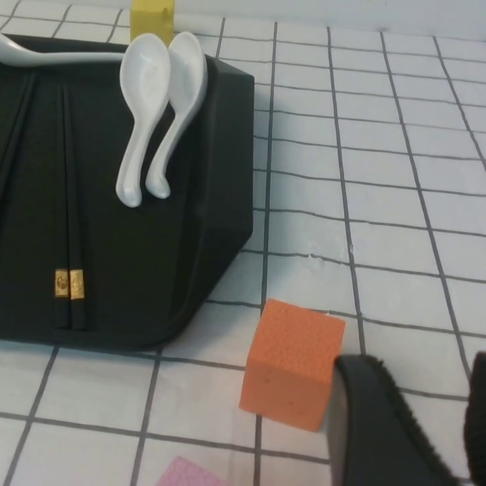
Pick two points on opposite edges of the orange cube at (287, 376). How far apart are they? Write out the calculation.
Physical size ~ 5.0 cm
Edge pixels: (275, 421), (307, 309)
Size in pixels = sqrt((307 - 275)**2 + (421 - 309)**2) = 116 px
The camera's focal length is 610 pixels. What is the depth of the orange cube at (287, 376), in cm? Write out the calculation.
Distance = focal length * physical size / size in pixels = 610 * 5.0 / 116 = 26.3 cm
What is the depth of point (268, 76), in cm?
51.6
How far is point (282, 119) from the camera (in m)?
0.46
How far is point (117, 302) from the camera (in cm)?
30.8
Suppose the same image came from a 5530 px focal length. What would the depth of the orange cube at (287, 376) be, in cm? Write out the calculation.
Distance = focal length * physical size / size in pixels = 5530 * 5.0 / 116 = 238.4 cm
